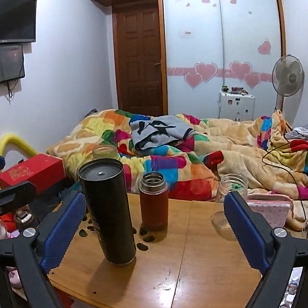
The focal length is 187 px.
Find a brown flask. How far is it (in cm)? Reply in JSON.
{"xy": [153, 201], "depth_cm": 36.1}
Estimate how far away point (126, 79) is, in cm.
295.2
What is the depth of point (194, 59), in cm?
205.8
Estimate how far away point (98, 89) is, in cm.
263.2
